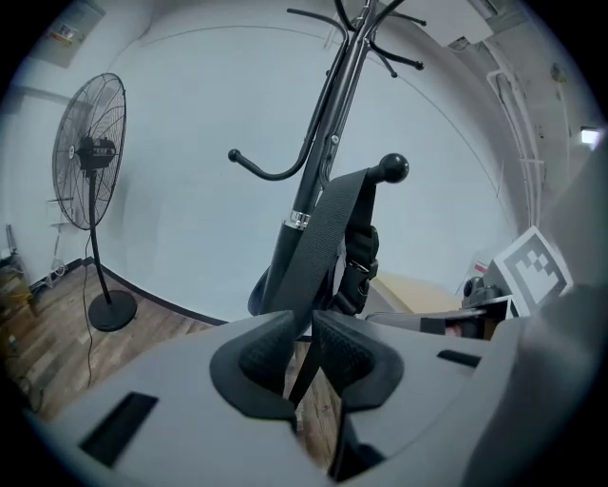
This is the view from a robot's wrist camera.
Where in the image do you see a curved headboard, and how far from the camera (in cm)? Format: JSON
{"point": null, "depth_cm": null}

